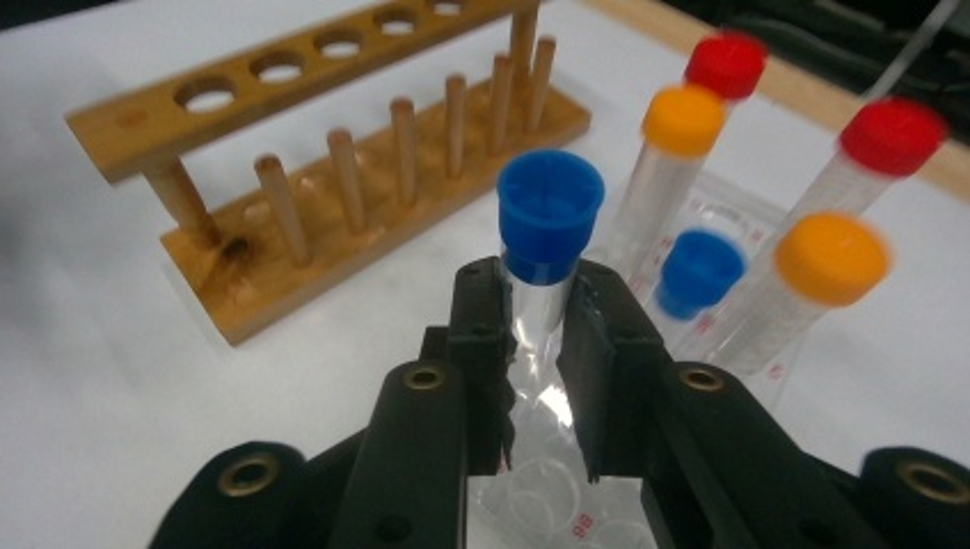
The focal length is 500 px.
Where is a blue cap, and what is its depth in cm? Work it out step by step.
Position in the image: (550, 184)
Opposite edges: (550, 152), (550, 284)
Size in pixels = 284 − 152 = 132 px
Actual size ≈ 2.0 cm
Depth = focal length × actual size ÷ size in pixels = 500 × 2.0 ÷ 132 = 7.6 cm
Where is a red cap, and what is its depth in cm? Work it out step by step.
Position in the image: (893, 133)
Opposite edges: (862, 166), (922, 106)
Size in pixels = √((922 − 862)² + (166 − 106)²) = 85 px
Actual size ≈ 2.1 cm
Depth = focal length × actual size ÷ size in pixels = 500 × 2.1 ÷ 85 = 12.4 cm
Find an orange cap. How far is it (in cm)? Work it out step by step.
Position in the image: (833, 259)
Opposite edges: (798, 291), (864, 225)
Size in pixels = √((864 − 798)² + (291 − 225)²) = 93 px
Actual size ≈ 2.1 cm
Depth = focal length × actual size ÷ size in pixels = 500 × 2.1 ÷ 93 = 11.3 cm
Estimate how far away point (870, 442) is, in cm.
21.0
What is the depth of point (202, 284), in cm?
22.0
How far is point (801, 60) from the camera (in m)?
1.55
